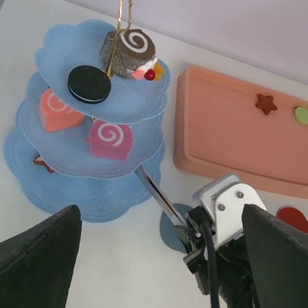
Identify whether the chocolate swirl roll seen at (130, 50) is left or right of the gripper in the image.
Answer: left
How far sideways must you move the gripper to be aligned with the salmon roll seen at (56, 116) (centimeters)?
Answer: 13.8 cm to the left
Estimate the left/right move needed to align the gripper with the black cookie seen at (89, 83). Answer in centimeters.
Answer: 7.9 cm to the left
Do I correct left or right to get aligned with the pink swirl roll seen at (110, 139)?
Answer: left
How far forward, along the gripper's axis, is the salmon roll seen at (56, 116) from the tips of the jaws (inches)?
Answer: around 9.1 in
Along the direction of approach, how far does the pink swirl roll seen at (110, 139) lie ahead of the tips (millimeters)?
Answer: around 214 mm
